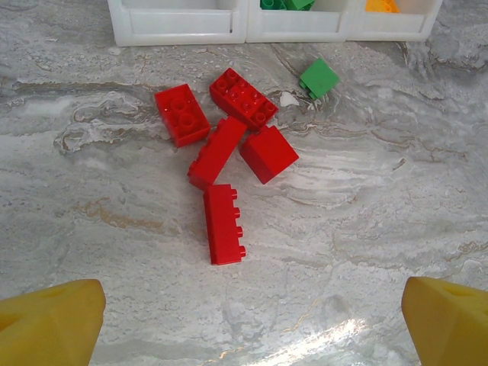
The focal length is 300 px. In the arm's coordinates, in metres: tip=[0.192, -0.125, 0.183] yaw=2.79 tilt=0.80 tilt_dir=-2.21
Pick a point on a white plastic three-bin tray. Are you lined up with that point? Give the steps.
White plastic three-bin tray: at (142, 22)
Where the gripper would land if it went straight down: (195, 285)
Error right in the image ≈ -0.061 m
Error up in the image ≈ 0.213 m
Image right, in the arm's axes = (cos(yaw), sin(yaw)) = (cos(2.79), sin(2.79)) = (-0.939, 0.344)
Image up, in the arm's axes = (-sin(yaw), cos(yaw)) = (-0.344, -0.939)
Move = error right * image right + error up * image up = -0.061 * (-0.939, 0.344) + 0.213 * (-0.344, -0.939) = (-0.016, -0.221) m
Target = tip + move = (0.192, -0.125) + (-0.016, -0.221) = (0.176, -0.346) m
Distance to move = sqrt((-0.016)^2 + (-0.221)^2) = 0.222 m
Lined up (within 0.02 m)? 0.222 >= 0.02, so no
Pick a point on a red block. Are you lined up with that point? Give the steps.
Red block: at (236, 97)
Where the gripper would land if it went straight down: (195, 285)
Error right in the image ≈ 0.027 m
Error up in the image ≈ 0.171 m
Image right, in the arm's axes = (cos(yaw), sin(yaw)) = (cos(2.79), sin(2.79)) = (-0.939, 0.344)
Image up, in the arm's axes = (-sin(yaw), cos(yaw)) = (-0.344, -0.939)
Move = error right * image right + error up * image up = 0.027 * (-0.939, 0.344) + 0.171 * (-0.344, -0.939) = (-0.084, -0.151) m
Target = tip + move = (0.192, -0.125) + (-0.084, -0.151) = (0.108, -0.276) m
Distance to move = sqrt((-0.084)^2 + (-0.151)^2) = 0.173 m
Lined up (within 0.02 m)? 0.173 >= 0.02, so no
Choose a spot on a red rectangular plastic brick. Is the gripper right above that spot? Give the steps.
Red rectangular plastic brick: at (221, 213)
Where the gripper would land if it went straight down: (195, 285)
Error right in the image ≈ 0.014 m
Error up in the image ≈ 0.056 m
Image right, in the arm's axes = (cos(yaw), sin(yaw)) = (cos(2.79), sin(2.79)) = (-0.939, 0.344)
Image up, in the arm's axes = (-sin(yaw), cos(yaw)) = (-0.344, -0.939)
Move = error right * image right + error up * image up = 0.014 * (-0.939, 0.344) + 0.056 * (-0.344, -0.939) = (-0.032, -0.048) m
Target = tip + move = (0.192, -0.125) + (-0.032, -0.048) = (0.160, -0.173) m
Distance to move = sqrt((-0.032)^2 + (-0.048)^2) = 0.058 m
Lined up (within 0.02 m)? 0.058 >= 0.02, so no
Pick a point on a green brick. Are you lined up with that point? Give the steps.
Green brick: at (319, 79)
Where the gripper would land if it went straight down: (195, 285)
Error right in the image ≈ 0.116 m
Error up in the image ≈ 0.207 m
Image right, in the arm's axes = (cos(yaw), sin(yaw)) = (cos(2.79), sin(2.79)) = (-0.939, 0.344)
Image up, in the arm's axes = (-sin(yaw), cos(yaw)) = (-0.344, -0.939)
Move = error right * image right + error up * image up = 0.116 * (-0.939, 0.344) + 0.207 * (-0.344, -0.939) = (-0.180, -0.154) m
Target = tip + move = (0.192, -0.125) + (-0.180, -0.154) = (0.012, -0.279) m
Distance to move = sqrt((-0.180)^2 + (-0.154)^2) = 0.237 m
Lined up (within 0.02 m)? 0.237 >= 0.02, so no
